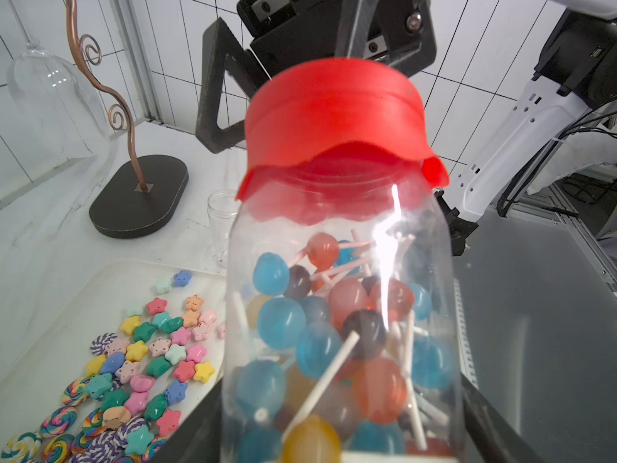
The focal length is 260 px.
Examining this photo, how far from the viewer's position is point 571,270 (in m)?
0.559

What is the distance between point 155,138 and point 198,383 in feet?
1.814

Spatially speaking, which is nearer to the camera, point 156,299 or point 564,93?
point 564,93

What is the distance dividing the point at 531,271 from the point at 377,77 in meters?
0.699

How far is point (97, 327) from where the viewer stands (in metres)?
0.373

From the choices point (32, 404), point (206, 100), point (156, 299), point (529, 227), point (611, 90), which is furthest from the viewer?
point (529, 227)

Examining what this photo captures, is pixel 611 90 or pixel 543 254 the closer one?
pixel 611 90

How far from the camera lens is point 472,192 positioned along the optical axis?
14.63 inches

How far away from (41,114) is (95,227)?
202 millimetres

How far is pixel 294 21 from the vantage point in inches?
6.17

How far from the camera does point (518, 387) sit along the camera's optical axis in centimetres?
36.9

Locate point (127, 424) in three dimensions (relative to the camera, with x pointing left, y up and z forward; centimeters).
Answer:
(18.9, -19.1, 30.0)

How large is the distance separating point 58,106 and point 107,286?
0.221 metres

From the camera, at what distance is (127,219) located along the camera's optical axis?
477mm

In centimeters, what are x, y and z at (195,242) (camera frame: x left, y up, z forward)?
(19.4, -1.8, 48.6)

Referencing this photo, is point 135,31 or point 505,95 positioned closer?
point 505,95

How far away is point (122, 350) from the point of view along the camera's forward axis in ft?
1.152

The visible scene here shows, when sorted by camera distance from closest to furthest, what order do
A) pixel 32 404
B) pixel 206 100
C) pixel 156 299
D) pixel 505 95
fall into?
pixel 206 100, pixel 32 404, pixel 156 299, pixel 505 95

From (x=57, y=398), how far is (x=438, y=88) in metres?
0.799

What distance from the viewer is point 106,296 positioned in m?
0.402

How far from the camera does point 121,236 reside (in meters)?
0.466

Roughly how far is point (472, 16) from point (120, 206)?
748mm

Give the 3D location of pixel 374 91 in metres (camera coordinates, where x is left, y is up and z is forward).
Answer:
(-0.016, 0.031, 0.061)
